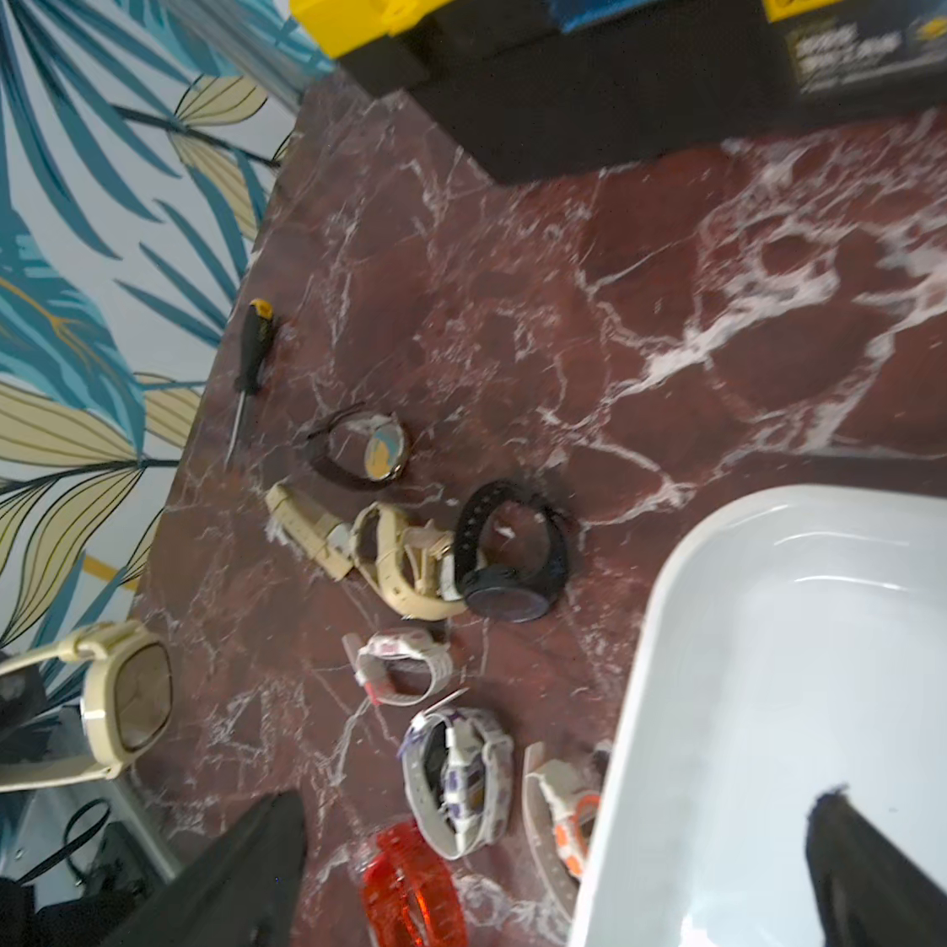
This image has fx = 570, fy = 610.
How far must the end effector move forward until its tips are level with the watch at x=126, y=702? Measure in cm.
6.3 cm.

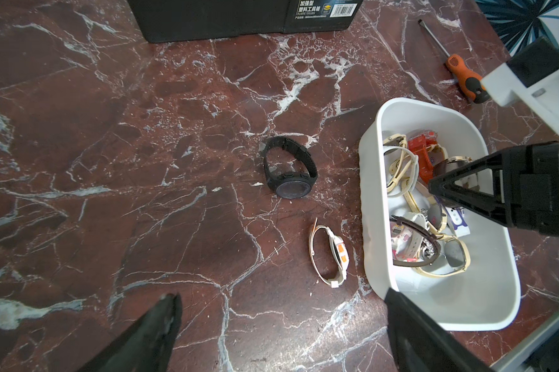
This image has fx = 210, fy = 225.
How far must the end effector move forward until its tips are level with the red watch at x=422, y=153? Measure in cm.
21.5 cm.

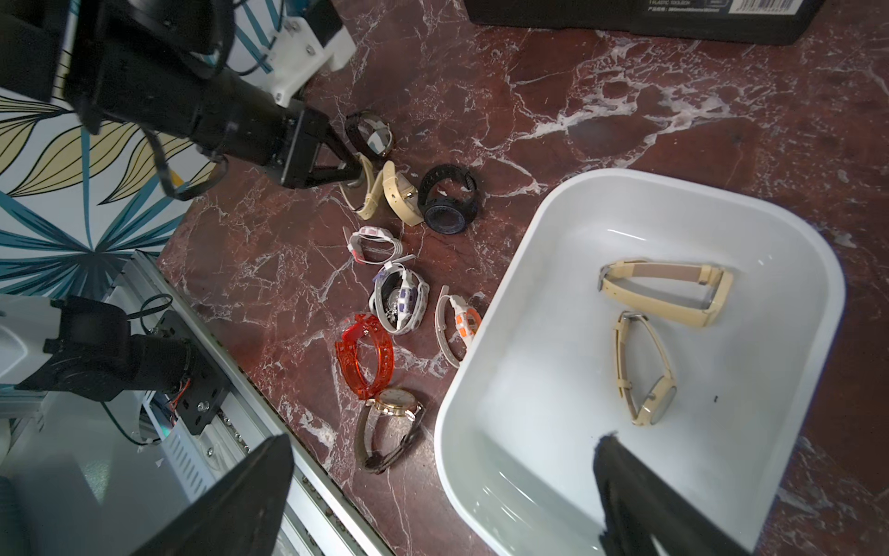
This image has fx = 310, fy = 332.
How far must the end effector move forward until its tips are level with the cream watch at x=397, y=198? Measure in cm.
23.9 cm.

